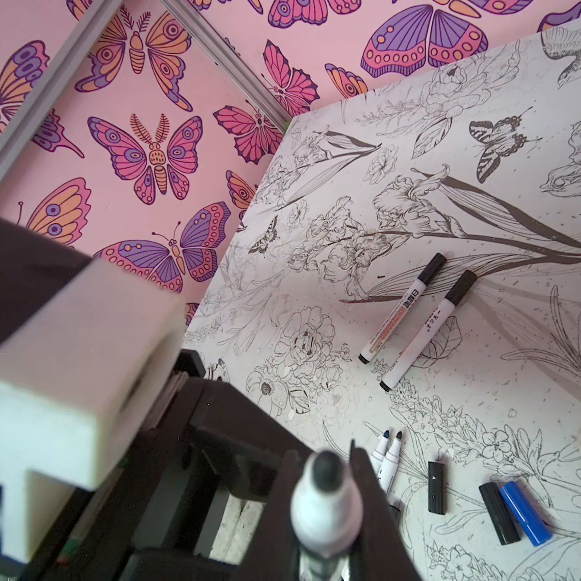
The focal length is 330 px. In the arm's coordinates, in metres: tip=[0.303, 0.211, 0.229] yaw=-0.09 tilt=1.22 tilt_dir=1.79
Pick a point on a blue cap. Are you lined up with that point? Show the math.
Blue cap: pixel (532, 525)
Spot straight below the gripper: (325, 471)
Error right in the image ~ 0.007 m
Error up in the image ~ -0.005 m
Image right, in the arm's axes = (cos(yaw), sin(yaw)) = (cos(-0.09), sin(-0.09)) = (0.996, -0.090)
Image up, in the arm's axes = (-sin(yaw), cos(yaw)) = (0.090, 0.996)
Move = error right * image right + error up * image up = 0.007 * (0.996, -0.090) + (-0.005) * (0.090, 0.996) = (0.007, -0.006) m
New position = tip + move = (0.303, 0.211) + (0.007, -0.006) = (0.310, 0.205) m
Distance to move = sqrt(0.007**2 + (-0.006)**2) = 0.009 m
Lined up (within 0.02 m)? 0.009 < 0.02, so yes
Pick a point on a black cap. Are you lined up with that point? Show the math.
Black cap: pixel (468, 277)
Spot straight below the gripper: (325, 471)
Error right in the image ~ 0.015 m
Error up in the image ~ 0.180 m
Image right, in the arm's axes = (cos(yaw), sin(yaw)) = (cos(-0.09), sin(-0.09)) = (0.996, -0.090)
Image up, in the arm's axes = (-sin(yaw), cos(yaw)) = (0.090, 0.996)
Move = error right * image right + error up * image up = 0.015 * (0.996, -0.090) + 0.180 * (0.090, 0.996) = (0.031, 0.178) m
New position = tip + move = (0.303, 0.211) + (0.031, 0.178) = (0.334, 0.389) m
Distance to move = sqrt(0.031**2 + 0.178**2) = 0.181 m
Lined up (within 0.02 m)? 0.181 >= 0.02, so no
